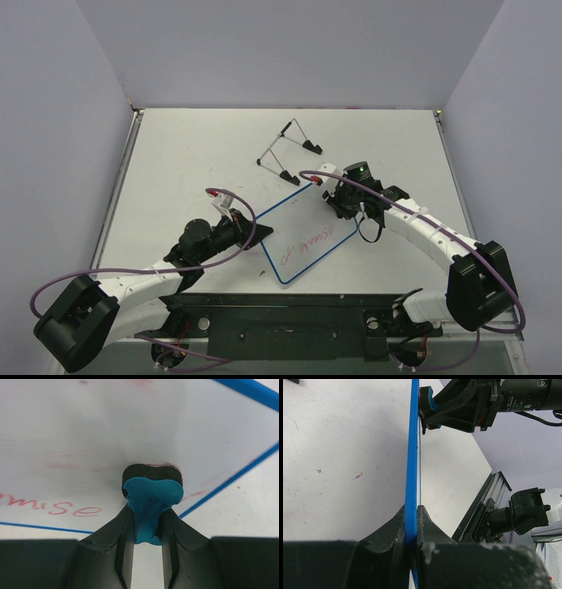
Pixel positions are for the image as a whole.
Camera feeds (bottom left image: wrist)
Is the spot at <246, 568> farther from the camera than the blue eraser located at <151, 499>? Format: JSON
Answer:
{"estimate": false}
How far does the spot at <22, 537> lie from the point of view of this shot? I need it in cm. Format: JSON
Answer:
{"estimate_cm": 22.6}
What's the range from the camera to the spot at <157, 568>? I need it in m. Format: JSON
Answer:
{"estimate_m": 0.265}
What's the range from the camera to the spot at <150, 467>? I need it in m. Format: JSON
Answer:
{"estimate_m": 0.114}
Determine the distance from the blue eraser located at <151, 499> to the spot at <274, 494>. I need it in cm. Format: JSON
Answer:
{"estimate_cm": 25.3}
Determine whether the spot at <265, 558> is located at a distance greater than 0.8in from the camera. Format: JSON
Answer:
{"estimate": true}
